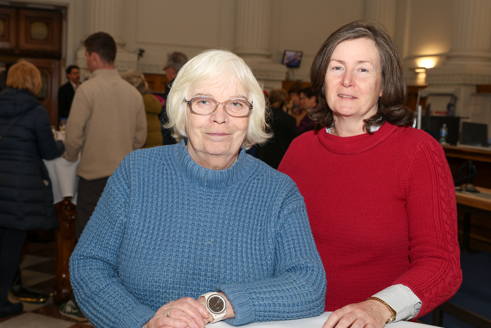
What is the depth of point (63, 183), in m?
3.391
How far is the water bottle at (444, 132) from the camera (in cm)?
695.7
